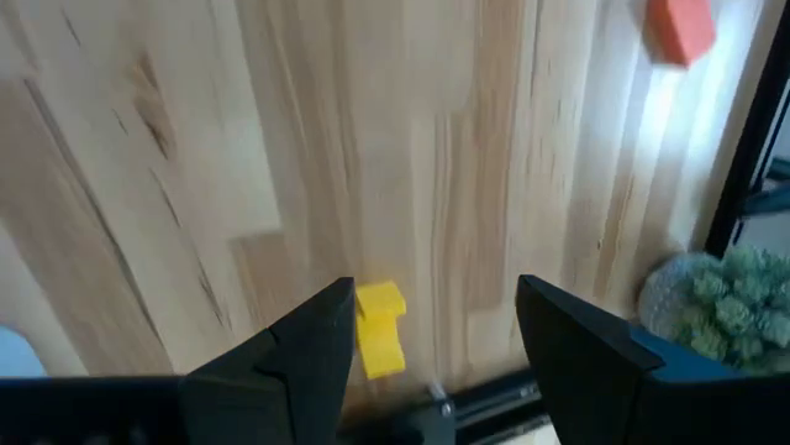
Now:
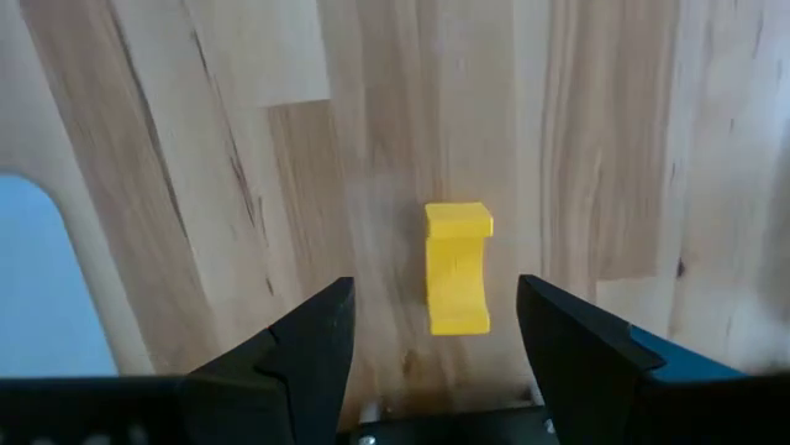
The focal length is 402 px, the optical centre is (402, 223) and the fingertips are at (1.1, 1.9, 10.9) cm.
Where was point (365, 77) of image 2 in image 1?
[307, 210]
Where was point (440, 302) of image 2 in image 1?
[369, 351]
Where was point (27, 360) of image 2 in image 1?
out of view
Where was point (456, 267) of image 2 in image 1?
[379, 330]
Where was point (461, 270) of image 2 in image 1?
[382, 331]
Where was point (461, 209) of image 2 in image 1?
[380, 292]
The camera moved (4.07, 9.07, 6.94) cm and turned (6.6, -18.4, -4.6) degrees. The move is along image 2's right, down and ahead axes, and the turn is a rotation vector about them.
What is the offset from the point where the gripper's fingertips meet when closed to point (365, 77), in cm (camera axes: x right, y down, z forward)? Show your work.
Same point in image 1: (307, 210)
Lens distortion: small
Corrected for the turn = (307, 210) rotated by (-6.6, 18.4, 4.6) degrees = (437, 254)
Disparity in y = 254 - 77 = 177 px
Pixels from centre = 254 - 223 = 31 px
Depth = (focal length · move down - pixels from centre · move ahead) / disparity = (402 · 9.07 - 31 · 6.94) / 177 = (3646.14 - 215.14) / 177 = 3431 / 177 = 19.4 cm
Right of the camera = (x - centre x) · depth / focal length = (365 - 402) · 19.4 / 402 = -1.8 cm
Down from the camera = (y - centre y) · depth / focal length = (77 - 223) · 19.4 / 402 = -7.0 cm
From the fingertips = (right, down, depth) - fingertips = (-1.8, -7.0, 19.4) - (1.1, 1.9, 10.9) = (-2.9, -8.9, 8.5) cm
Would the fingertips close on that exact spot? no
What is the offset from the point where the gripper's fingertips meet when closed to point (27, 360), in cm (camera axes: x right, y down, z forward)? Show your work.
Same point in image 1: out of view, so can't triangulate
Estimated depth ≈ 17.9 cm
Right of the camera ≈ -16.9 cm
Down from the camera ≈ 6.2 cm
From the fingertips = (right, down, depth) - fingertips = (-16.9, 6.2, 17.9) - (1.1, 1.9, 10.9) = (-18.0, 4.3, 7.0) cm
Would the fingertips close on that exact spot? no
